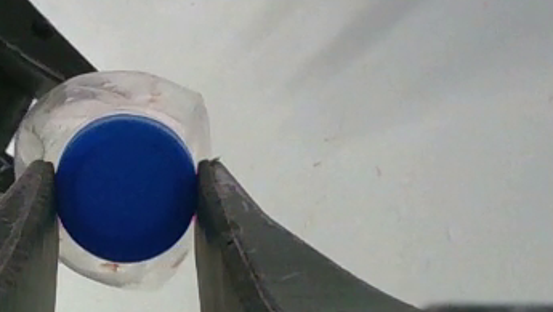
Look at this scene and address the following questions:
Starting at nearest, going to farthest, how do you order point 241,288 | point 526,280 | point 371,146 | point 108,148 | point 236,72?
1. point 241,288
2. point 108,148
3. point 526,280
4. point 371,146
5. point 236,72

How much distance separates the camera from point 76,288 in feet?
1.534

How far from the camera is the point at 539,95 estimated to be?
444 mm

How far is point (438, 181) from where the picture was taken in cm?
44.2

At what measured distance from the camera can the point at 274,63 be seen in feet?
1.581

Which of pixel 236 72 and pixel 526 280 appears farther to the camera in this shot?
pixel 236 72

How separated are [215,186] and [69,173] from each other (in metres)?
0.029

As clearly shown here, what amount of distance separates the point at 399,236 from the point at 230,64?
160 mm

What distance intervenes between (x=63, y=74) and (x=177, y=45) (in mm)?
268

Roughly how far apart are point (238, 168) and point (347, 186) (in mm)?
71

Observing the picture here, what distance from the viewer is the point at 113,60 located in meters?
0.508

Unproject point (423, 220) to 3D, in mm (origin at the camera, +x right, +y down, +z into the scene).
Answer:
(83, 37, 438)

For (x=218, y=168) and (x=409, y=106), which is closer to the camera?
(x=218, y=168)

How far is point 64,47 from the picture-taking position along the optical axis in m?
0.240

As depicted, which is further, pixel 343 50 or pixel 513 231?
pixel 343 50

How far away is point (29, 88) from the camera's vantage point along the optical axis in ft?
0.857

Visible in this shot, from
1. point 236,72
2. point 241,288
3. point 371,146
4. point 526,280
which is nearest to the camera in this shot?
point 241,288

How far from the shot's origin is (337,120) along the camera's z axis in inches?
18.25

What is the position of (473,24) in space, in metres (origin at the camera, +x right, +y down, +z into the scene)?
(0.121, -0.084, 0.462)

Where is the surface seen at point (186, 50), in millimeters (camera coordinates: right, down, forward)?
(-66, -77, 499)

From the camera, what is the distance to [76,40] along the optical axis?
52.1cm

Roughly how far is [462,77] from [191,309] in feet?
0.732
